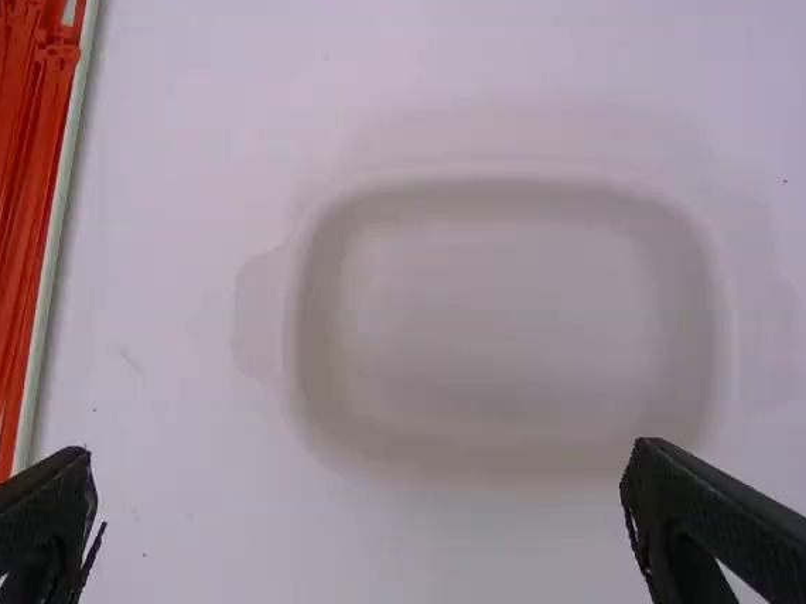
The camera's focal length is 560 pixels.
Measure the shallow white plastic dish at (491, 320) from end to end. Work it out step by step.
Actual size ≈ 19.7 cm
Endpoints: (286, 310), (732, 336)
Apparent size = √((732 - 286)² + (336 - 310)²) = 447 px
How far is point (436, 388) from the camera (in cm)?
28.0
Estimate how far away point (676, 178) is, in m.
0.280
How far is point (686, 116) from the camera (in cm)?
28.3
